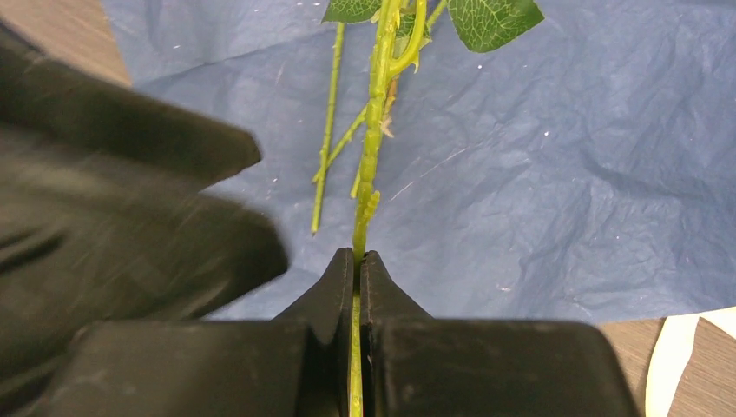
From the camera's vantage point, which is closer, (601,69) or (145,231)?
(145,231)

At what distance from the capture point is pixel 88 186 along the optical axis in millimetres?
56

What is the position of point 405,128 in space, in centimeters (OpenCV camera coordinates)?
(3.2, -6.5, 28.6)

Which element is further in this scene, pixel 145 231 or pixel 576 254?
pixel 576 254

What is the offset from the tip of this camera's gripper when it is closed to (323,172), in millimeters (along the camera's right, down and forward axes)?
(-28, -50, 144)

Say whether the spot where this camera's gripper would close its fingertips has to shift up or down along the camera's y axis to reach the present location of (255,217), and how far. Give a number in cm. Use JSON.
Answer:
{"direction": "up", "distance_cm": 1.7}

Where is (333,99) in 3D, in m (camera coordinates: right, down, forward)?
(-0.023, -0.088, 0.291)

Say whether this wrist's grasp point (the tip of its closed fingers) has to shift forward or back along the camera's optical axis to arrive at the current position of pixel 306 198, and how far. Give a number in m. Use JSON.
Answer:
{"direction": "forward", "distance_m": 0.147}

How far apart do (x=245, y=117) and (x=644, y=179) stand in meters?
0.30

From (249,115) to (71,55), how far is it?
0.556ft

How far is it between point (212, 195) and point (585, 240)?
0.28 m

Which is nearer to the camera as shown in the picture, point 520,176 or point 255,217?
point 255,217

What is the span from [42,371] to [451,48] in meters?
0.29

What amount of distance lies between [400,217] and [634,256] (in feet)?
0.55

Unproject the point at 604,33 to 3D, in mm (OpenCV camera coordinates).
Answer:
(174, -129, 267)

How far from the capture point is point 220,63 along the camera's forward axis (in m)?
0.30

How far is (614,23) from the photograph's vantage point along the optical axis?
10.49 inches

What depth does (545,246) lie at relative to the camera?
274 millimetres

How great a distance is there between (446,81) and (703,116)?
0.18m

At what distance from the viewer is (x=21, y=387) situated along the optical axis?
58mm

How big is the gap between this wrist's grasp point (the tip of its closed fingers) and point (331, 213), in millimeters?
148

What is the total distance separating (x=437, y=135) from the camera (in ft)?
0.93

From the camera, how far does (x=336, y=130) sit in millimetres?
293

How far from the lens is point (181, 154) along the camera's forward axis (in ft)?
0.46

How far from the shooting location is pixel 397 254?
0.29m
